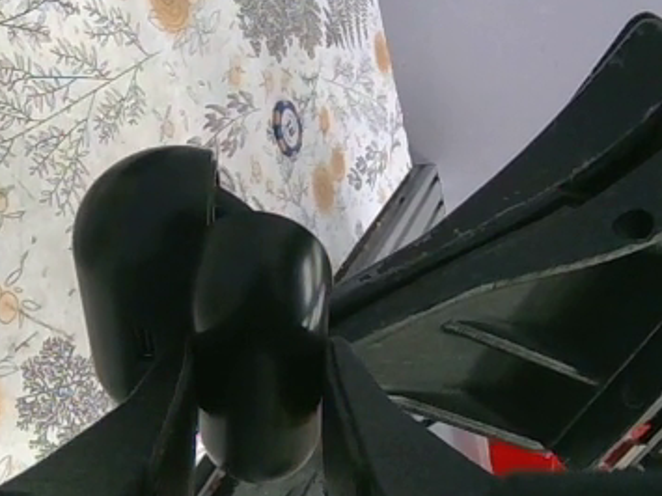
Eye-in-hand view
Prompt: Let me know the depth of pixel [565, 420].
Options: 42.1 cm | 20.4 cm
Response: 20.4 cm

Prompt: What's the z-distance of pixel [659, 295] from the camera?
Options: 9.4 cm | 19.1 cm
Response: 19.1 cm

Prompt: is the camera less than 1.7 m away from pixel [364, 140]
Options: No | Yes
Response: Yes

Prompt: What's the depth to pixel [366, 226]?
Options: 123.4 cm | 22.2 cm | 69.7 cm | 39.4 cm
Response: 69.7 cm

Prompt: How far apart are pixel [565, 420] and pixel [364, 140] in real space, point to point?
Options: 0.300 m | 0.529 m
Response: 0.529 m

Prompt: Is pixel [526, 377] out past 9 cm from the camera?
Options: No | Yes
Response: Yes

